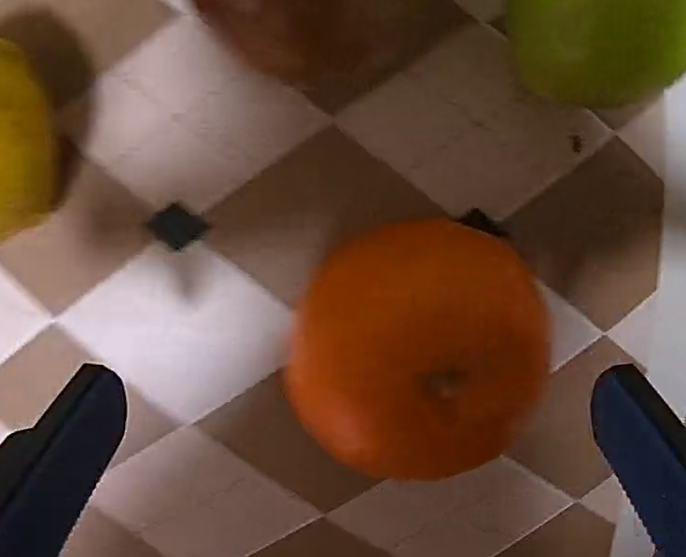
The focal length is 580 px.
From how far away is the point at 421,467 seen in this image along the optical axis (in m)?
0.122

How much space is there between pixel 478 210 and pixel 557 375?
5.8cm

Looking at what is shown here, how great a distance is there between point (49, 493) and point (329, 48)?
98mm

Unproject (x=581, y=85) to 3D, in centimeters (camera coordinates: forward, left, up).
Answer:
(11.9, -5.5, 4.3)

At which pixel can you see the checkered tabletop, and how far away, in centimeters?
(202, 125), 15.2 centimeters

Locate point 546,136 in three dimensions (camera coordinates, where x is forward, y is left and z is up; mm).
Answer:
(154, -59, 40)

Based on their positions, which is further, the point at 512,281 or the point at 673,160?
the point at 673,160

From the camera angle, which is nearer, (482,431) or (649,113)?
(482,431)

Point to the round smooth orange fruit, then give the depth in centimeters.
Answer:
(417,345), 11.6 centimeters

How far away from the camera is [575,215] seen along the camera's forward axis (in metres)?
0.158

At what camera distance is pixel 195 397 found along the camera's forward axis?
0.547 ft

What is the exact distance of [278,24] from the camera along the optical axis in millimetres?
102

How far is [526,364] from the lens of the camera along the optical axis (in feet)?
0.398

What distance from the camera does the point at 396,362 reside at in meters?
0.115

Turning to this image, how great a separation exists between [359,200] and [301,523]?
0.346 feet

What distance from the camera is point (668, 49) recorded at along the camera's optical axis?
10.7 cm

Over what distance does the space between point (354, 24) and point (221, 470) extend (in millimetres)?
136

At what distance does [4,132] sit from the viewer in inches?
4.48

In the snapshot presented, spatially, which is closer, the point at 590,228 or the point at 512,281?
the point at 512,281
